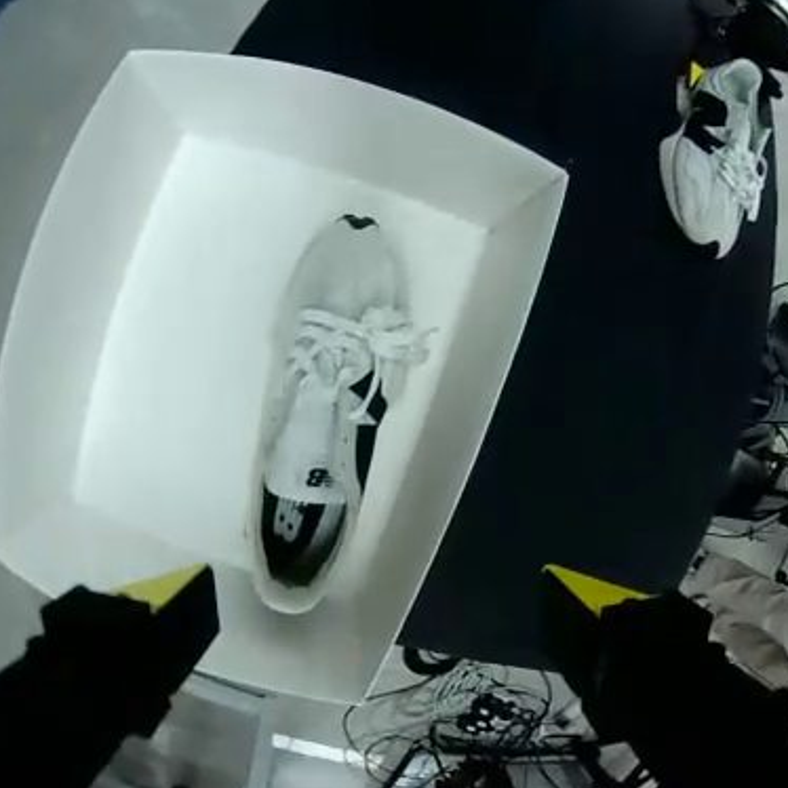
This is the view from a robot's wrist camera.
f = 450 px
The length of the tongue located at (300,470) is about 2.9 inches.
